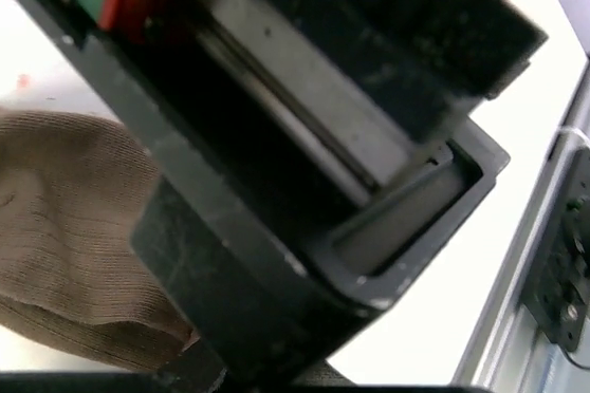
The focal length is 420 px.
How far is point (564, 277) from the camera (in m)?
0.316
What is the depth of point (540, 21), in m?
0.407
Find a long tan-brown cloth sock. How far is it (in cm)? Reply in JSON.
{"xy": [45, 189], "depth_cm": 14.2}
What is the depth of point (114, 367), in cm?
14.8
